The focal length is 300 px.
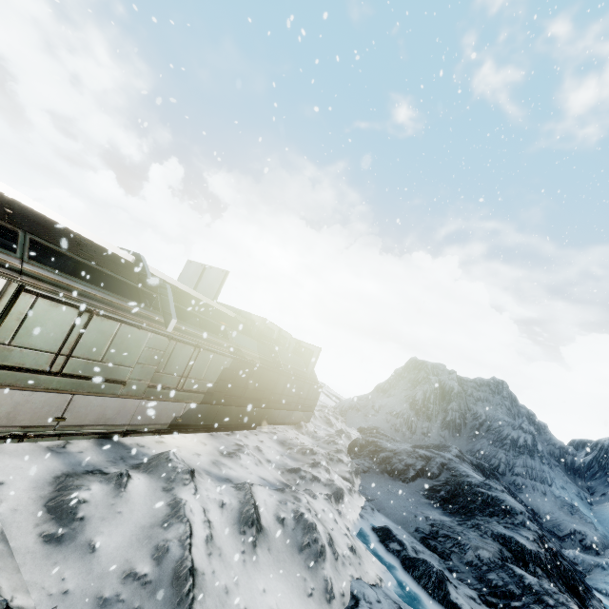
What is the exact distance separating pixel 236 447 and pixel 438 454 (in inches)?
615

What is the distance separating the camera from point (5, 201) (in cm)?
689

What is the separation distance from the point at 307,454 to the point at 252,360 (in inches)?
192

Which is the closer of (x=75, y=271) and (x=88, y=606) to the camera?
(x=88, y=606)

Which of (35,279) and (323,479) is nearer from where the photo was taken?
(35,279)

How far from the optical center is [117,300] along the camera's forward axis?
24.8 feet

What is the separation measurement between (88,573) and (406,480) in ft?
52.2

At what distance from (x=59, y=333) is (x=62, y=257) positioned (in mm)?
6239

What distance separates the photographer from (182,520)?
18.5 feet

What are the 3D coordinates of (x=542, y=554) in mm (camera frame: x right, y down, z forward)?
(8745, 9164, 11172)

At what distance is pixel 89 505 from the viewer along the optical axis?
519 centimetres

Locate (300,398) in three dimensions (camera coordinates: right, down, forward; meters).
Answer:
(-0.25, 5.56, 18.06)

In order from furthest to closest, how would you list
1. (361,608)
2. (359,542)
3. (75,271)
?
(75,271) → (359,542) → (361,608)

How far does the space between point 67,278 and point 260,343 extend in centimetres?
915

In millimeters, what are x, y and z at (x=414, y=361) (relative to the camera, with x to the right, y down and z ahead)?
(14280, 7356, 39562)

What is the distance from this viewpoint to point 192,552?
5.25 m

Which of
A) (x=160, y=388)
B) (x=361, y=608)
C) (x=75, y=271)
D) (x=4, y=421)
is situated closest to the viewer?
(x=4, y=421)

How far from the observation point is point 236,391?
39.7 ft

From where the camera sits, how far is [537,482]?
25.5 m

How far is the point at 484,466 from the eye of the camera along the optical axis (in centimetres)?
2297

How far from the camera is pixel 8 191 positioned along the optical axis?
7.21 m

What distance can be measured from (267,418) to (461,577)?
9264mm

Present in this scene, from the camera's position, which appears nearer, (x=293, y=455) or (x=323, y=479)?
(x=323, y=479)
